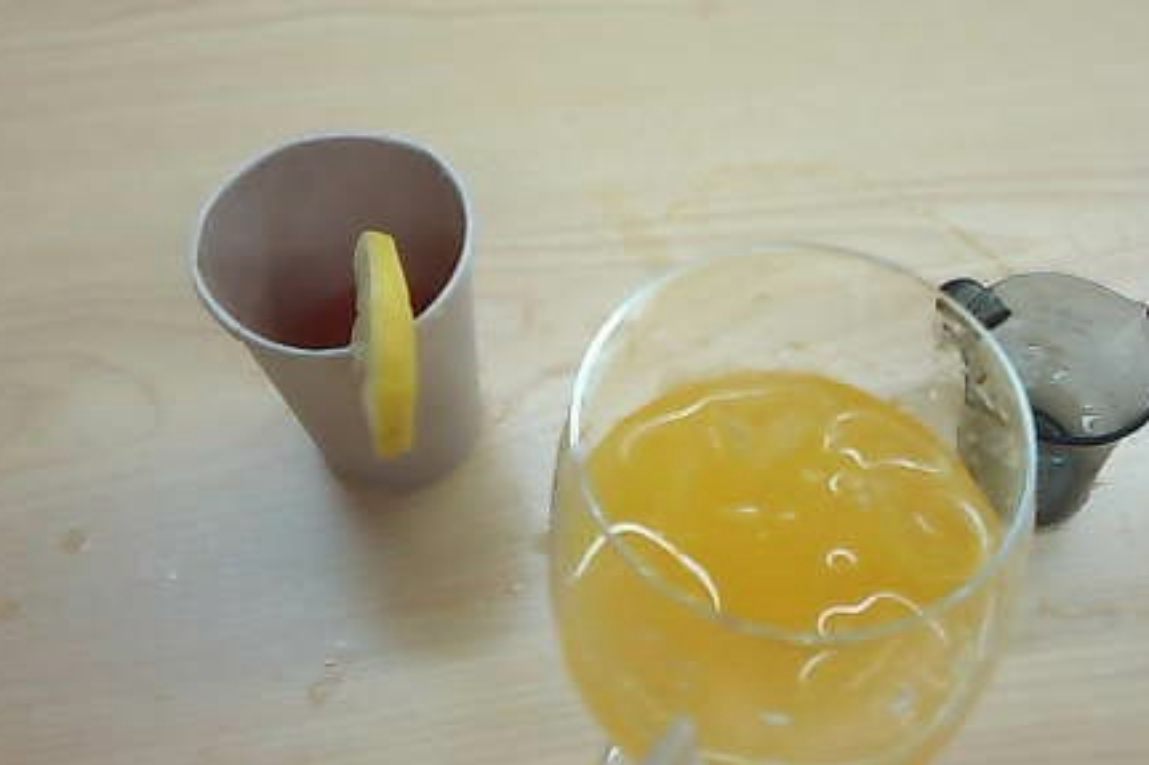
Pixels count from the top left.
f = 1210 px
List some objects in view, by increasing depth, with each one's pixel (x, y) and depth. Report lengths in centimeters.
yellow lemon slice: [385, 331]; 27.0 cm
white paper cup: [270, 249]; 34.4 cm

